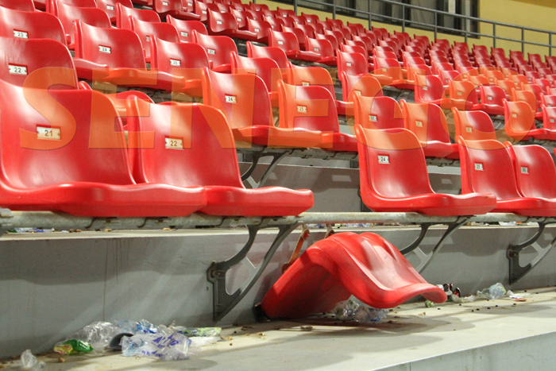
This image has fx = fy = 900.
Q: Tell me how long the red stadium seat @ <196, 160> is, end to end. [m]
A: 0.50m
Q: What's the distance to the crushed plastic bottle @ <159, 346> from the camera position, in m?
A: 2.00m
Q: Depth of the seat leg @ <254, 272> from the viewer, in m?
A: 2.33m
Q: Any idea how far the red stadium seat @ <196, 160> is from the crushed plastic bottle @ <159, 346>, in m?
A: 0.55m
Q: Give me the range from the camera to the red stadium seat @ <196, 160>. [m]
A: 2.35m
Q: From where this photo was taken, how far away is the red plastic seat @ <337, 286>, in m?
A: 2.43m
